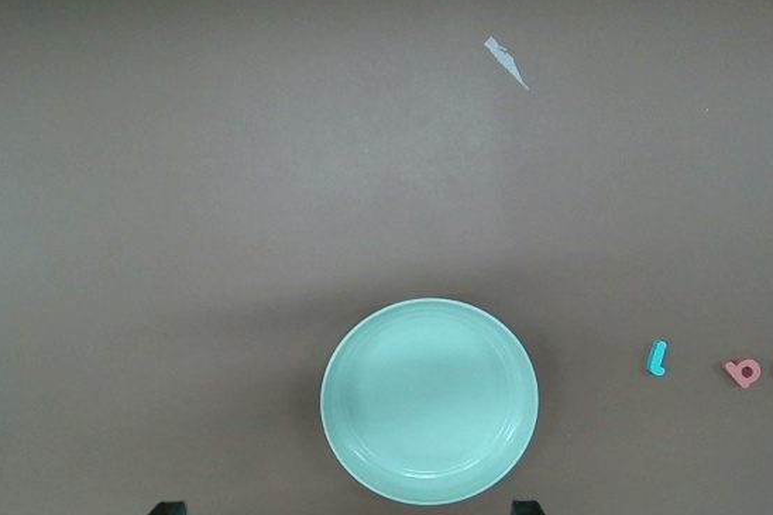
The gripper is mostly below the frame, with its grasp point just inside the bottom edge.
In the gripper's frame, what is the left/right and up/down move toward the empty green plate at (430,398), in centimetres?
Move the gripper 5.3cm to the right and 5.5cm down.
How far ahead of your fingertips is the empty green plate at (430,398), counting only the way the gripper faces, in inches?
13.7in in the pointing direction.
